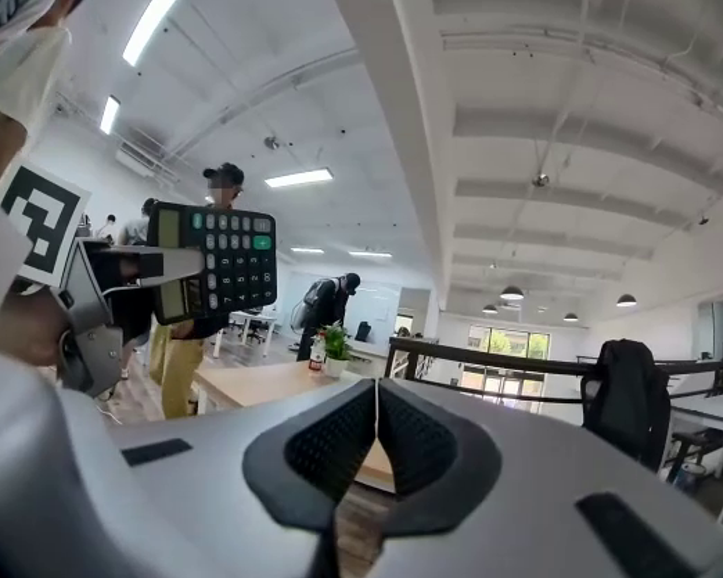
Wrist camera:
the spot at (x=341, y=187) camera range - 4.36m.
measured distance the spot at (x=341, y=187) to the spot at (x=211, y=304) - 4.74m.
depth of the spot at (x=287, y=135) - 2.99m.
